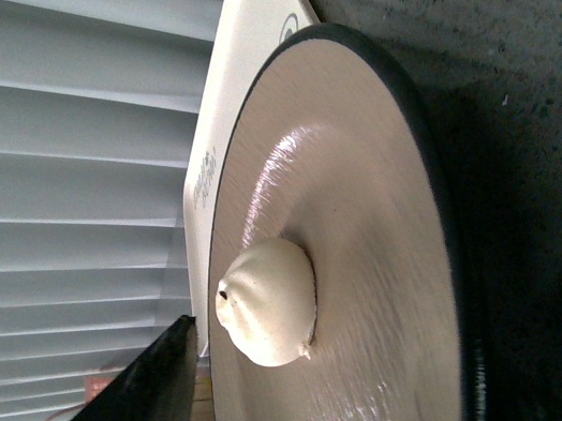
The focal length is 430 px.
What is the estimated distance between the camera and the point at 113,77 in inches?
21.24

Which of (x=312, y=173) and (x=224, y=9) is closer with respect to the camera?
(x=312, y=173)

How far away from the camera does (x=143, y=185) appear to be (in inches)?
29.08

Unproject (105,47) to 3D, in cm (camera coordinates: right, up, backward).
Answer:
(-21.7, 20.2, -53.1)

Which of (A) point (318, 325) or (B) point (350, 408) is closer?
(B) point (350, 408)

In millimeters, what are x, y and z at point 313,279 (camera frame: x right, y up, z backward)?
(13, -28, -174)

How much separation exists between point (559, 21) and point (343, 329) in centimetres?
11.2

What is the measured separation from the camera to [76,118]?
0.597 metres

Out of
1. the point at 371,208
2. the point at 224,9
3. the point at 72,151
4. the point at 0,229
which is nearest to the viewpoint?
the point at 371,208

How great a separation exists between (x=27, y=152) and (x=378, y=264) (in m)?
0.603

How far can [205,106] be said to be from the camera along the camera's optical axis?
518 mm

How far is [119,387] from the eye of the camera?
0.070 meters

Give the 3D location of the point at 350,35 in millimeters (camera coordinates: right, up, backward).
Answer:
(18, 46, -115)

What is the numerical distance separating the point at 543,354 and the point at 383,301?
0.142 feet

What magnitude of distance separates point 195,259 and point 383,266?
421mm

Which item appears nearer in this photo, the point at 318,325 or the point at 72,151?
the point at 318,325

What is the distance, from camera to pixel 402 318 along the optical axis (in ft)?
0.393

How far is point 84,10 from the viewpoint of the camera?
47.3cm

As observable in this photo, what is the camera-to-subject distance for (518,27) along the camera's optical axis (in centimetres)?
12.3

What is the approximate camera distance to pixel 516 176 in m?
0.120

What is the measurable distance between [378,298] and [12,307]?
98.8cm

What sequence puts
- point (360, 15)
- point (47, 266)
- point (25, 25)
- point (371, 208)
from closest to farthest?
point (371, 208) → point (360, 15) → point (25, 25) → point (47, 266)

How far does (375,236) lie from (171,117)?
562 mm
